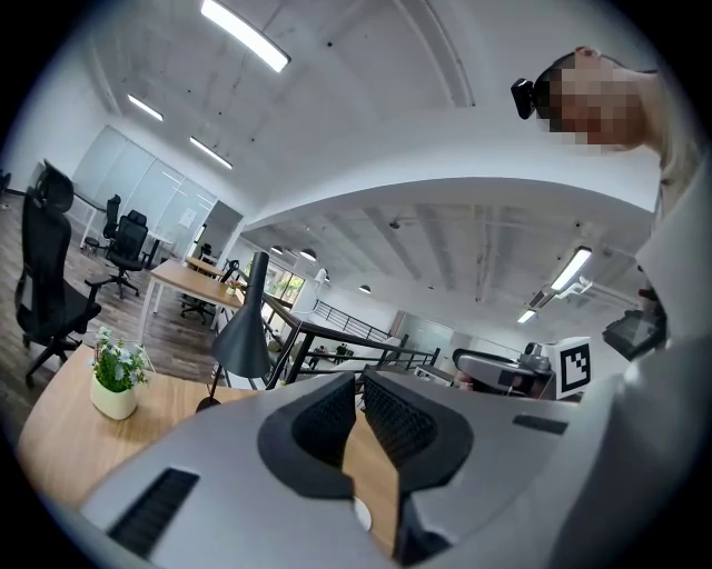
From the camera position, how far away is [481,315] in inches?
196.41

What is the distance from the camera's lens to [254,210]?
4.15m

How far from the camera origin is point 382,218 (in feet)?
12.67

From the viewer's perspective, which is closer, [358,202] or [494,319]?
[358,202]

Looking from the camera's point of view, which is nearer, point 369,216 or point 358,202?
point 358,202

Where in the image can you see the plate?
(362,516)

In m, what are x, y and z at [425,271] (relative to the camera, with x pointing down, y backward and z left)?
(-0.514, -5.515, -2.319)

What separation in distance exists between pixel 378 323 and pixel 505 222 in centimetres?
579.5

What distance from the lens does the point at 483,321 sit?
15.995 feet

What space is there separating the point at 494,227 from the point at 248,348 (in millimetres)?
3363

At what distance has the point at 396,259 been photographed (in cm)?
550.9

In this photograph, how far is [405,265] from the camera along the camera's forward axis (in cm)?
535.1

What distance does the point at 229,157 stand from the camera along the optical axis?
3.13 meters

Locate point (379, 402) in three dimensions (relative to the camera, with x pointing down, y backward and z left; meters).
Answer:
(0.070, -0.088, -0.013)

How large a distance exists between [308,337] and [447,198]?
4.665 feet

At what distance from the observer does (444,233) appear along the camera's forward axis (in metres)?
3.27

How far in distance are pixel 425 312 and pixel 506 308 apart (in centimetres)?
289.6

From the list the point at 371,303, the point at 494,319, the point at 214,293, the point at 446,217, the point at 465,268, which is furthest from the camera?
the point at 371,303
